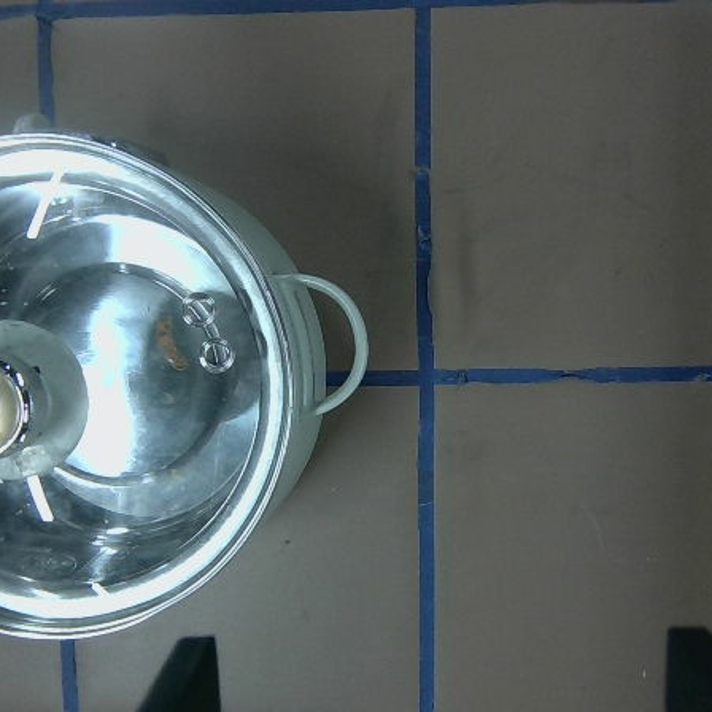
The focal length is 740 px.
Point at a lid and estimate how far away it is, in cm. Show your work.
Pixel: (78, 382)
Edges: (81, 139), (81, 634)
Span in pixels = 634 - 139 = 495 px
Physical span: about 23.6 cm
Distance = focal length * physical span / span in pixels = 740 * 23.6 / 495 = 35.3 cm
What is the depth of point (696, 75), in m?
0.458
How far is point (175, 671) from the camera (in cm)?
12.9
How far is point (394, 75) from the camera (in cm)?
46.4
